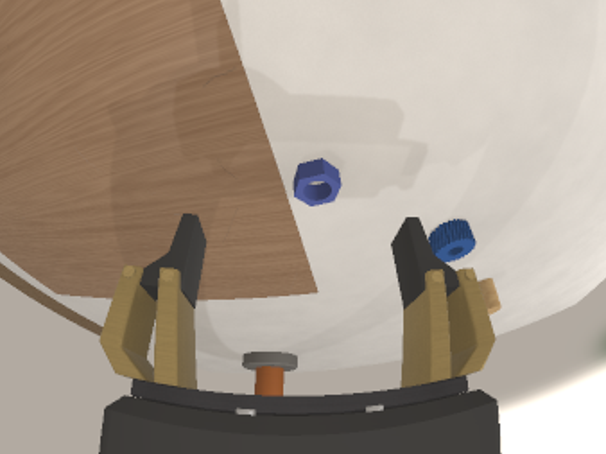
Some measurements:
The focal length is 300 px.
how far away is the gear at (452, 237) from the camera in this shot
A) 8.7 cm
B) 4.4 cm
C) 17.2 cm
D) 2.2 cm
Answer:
C)
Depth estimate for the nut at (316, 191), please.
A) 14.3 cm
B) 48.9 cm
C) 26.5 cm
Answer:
A)
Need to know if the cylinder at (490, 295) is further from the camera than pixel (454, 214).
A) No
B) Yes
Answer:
B)
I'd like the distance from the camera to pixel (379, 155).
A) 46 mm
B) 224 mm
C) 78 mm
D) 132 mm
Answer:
D)
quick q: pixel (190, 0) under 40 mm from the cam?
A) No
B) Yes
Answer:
A)
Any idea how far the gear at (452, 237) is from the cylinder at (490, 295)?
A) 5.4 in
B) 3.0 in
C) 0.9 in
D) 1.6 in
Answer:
A)
